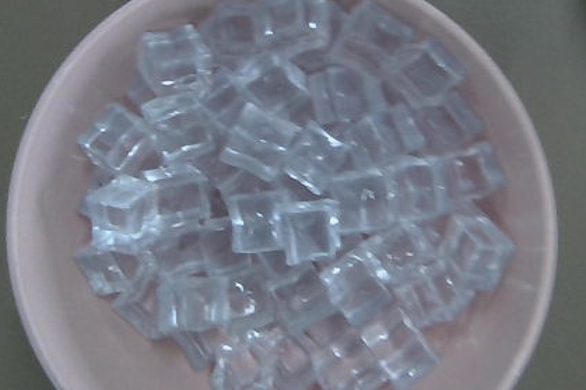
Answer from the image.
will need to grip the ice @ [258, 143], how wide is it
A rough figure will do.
Best guess: 2 centimeters.
